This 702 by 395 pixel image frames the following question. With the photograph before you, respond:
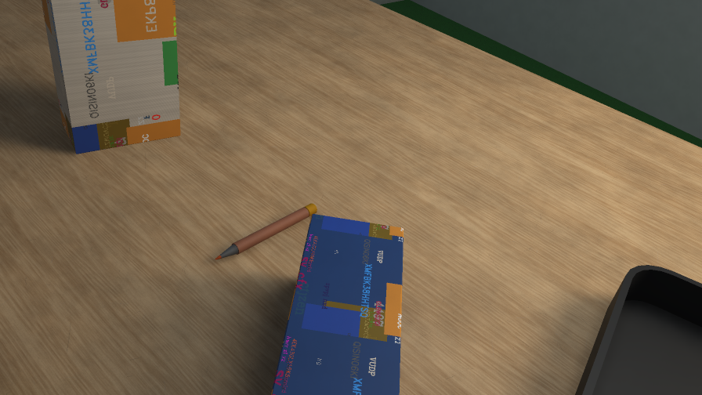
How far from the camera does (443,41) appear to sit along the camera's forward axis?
37.51 inches

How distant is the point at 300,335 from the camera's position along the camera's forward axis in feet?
1.189

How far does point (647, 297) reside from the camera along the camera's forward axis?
52.0 centimetres

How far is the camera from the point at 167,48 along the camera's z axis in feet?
1.894

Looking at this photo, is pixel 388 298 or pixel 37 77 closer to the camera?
pixel 388 298

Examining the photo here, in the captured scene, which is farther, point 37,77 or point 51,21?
point 37,77

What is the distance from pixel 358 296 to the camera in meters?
0.394

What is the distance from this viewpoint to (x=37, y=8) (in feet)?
2.796

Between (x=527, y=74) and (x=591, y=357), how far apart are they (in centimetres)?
53.7

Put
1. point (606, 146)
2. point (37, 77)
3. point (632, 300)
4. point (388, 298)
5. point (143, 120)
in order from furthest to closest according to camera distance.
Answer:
point (606, 146) > point (37, 77) > point (143, 120) > point (632, 300) > point (388, 298)

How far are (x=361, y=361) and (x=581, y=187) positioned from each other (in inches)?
16.07

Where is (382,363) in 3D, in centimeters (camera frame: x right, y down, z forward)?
(1.8, 9.6, 35.4)

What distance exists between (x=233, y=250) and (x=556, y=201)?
1.116 ft

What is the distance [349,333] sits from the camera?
0.369 m

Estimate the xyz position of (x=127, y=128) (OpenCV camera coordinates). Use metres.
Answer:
(-0.221, -0.068, 0.603)

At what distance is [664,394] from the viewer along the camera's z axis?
1.460 ft

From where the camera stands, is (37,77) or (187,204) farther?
(37,77)

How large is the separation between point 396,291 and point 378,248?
4.3 cm

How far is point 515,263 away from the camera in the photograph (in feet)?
1.792

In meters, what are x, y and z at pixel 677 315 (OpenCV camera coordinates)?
(0.275, 0.099, 0.514)

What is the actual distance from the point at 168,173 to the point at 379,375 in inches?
12.99

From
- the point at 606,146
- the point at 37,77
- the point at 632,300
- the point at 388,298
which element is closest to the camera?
the point at 388,298

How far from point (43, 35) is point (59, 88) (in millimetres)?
258
